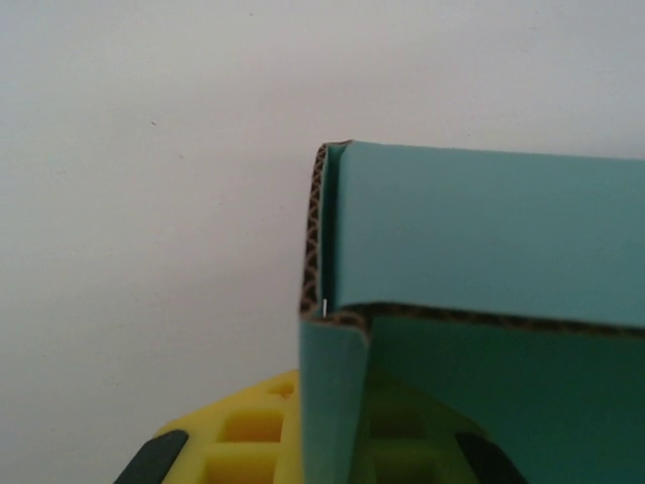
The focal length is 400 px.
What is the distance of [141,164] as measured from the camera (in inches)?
6.56

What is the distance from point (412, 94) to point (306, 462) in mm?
163

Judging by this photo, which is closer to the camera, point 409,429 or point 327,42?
point 409,429

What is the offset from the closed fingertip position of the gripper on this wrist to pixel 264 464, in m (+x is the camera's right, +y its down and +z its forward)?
(-0.010, -0.001, -0.035)

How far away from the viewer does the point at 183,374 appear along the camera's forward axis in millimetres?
129

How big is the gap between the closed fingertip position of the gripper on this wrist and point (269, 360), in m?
0.042

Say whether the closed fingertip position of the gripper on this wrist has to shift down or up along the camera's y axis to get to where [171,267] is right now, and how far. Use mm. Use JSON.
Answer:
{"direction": "up", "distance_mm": 25}

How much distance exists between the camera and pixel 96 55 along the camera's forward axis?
197 millimetres

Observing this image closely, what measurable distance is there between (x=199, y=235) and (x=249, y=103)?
0.069m

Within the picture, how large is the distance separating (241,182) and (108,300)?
0.067 m

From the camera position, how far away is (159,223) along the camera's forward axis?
0.506 ft

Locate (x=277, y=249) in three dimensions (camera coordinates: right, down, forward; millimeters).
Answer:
(-16, 3, 148)

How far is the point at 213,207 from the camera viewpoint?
0.514ft

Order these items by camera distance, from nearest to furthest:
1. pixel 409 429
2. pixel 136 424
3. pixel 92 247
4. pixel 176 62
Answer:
pixel 409 429 < pixel 136 424 < pixel 92 247 < pixel 176 62

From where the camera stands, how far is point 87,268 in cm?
14.7

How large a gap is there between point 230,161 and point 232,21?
9.1 cm

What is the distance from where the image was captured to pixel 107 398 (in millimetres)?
127

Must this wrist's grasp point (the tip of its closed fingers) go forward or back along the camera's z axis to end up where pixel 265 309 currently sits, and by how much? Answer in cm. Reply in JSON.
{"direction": "forward", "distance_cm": 4.5}

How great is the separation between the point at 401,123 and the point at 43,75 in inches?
6.88

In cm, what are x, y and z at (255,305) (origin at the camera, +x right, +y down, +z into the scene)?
(-2.2, 2.2, 13.9)

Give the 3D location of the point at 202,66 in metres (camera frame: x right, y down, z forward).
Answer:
(-0.057, -0.086, 0.192)

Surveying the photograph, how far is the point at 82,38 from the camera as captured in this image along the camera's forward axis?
0.664ft

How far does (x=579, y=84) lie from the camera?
181mm

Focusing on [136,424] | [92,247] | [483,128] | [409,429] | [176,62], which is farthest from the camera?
[176,62]

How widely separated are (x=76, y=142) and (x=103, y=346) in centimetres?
9.5
